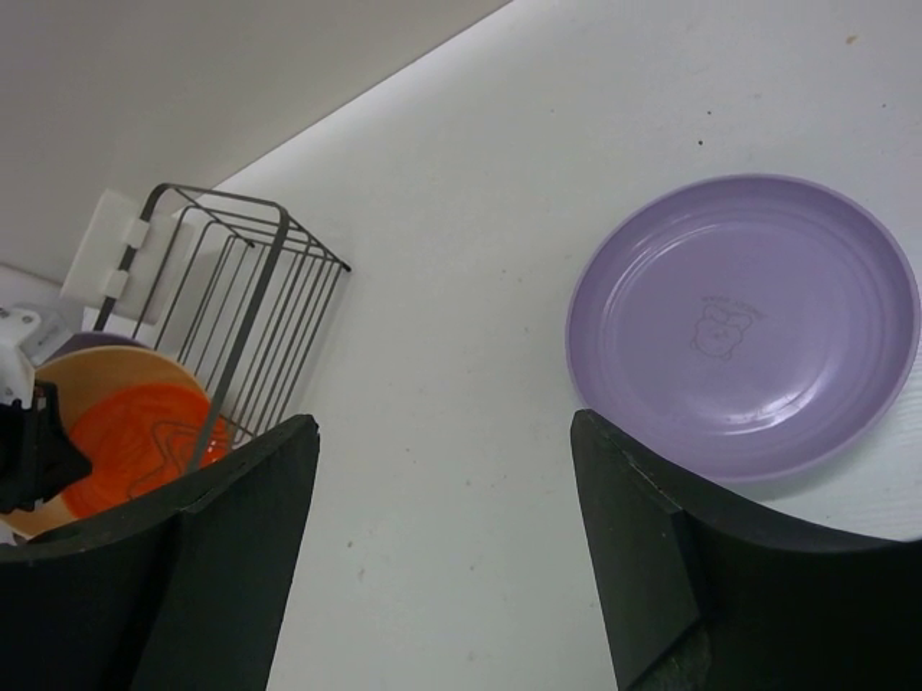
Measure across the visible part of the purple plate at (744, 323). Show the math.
True size: about 19.1 cm
Edge pixels: (614, 233), (882, 412)
Size in the image = sqrt((882 - 614)^2 + (412 - 233)^2) = 322 px
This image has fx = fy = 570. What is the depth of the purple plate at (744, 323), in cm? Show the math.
Distance = focal length * true size / size in the image = 570 * 19.1 / 322 = 33.8 cm
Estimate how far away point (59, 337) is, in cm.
42.4
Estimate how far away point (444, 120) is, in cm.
55.8
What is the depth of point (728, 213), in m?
0.37
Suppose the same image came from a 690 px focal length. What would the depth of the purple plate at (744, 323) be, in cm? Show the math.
Distance = focal length * true size / size in the image = 690 * 19.1 / 322 = 40.9 cm
